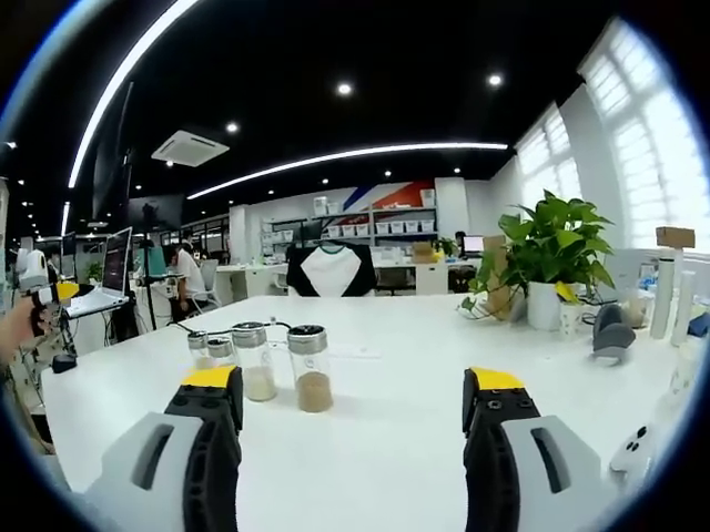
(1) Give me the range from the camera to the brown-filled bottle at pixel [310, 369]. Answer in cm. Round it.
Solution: 29 centimetres.
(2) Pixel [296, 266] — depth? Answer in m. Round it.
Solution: It's about 1.24 metres away.
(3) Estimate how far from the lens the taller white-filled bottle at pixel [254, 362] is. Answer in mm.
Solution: Maybe 302 millimetres.
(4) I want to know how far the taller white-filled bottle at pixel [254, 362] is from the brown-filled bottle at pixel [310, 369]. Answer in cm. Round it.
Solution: It's about 9 centimetres.
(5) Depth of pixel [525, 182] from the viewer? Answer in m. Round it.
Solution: 2.91 metres or so.
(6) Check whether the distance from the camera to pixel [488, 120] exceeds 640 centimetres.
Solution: no
